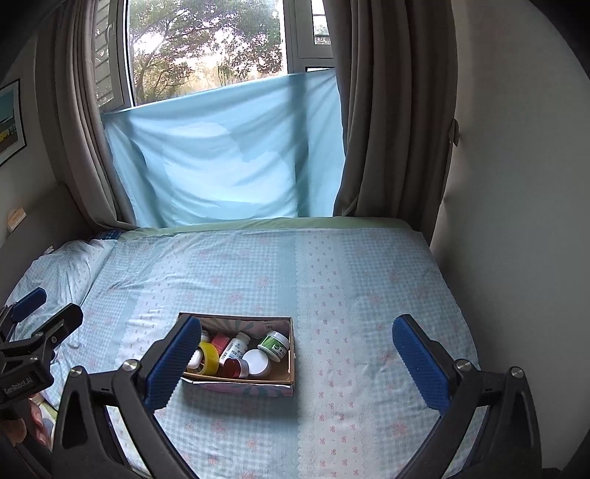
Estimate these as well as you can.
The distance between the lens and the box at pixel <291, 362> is 45 cm.
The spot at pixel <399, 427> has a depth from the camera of 36 cm.
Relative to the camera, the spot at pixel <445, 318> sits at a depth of 56 cm.
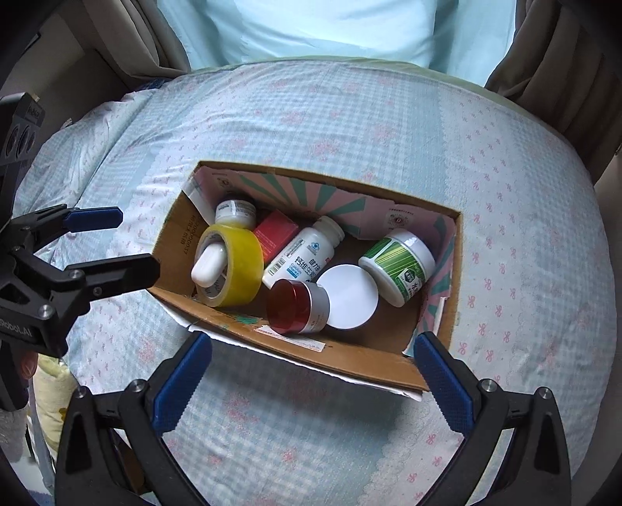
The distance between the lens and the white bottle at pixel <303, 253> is 26 cm.
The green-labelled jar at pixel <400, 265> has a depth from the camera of 22 cm.
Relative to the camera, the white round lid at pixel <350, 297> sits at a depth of 24 cm.
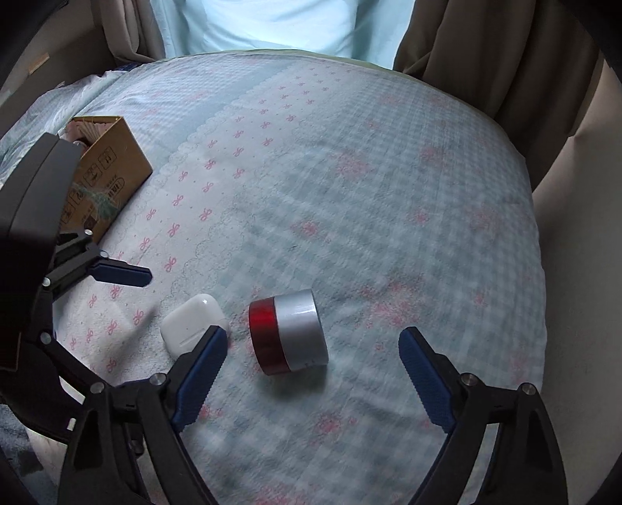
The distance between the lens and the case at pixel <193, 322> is 16 cm.
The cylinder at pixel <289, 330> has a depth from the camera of 13 cm.
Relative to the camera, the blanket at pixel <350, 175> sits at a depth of 24 cm.
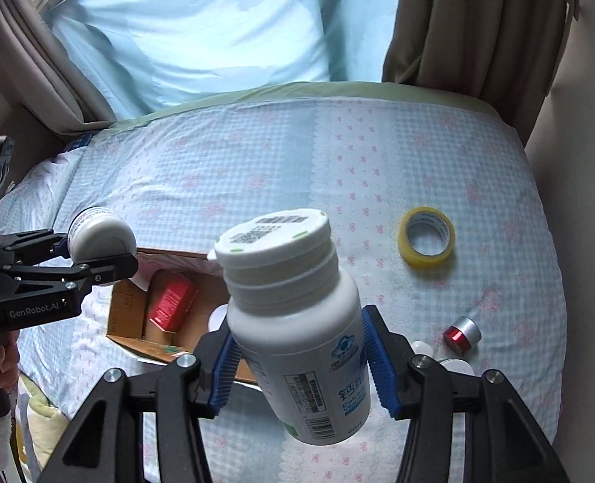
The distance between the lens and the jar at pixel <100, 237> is 14 cm.
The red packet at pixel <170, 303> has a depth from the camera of 41 cm.
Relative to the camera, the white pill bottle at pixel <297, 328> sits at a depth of 8 cm.
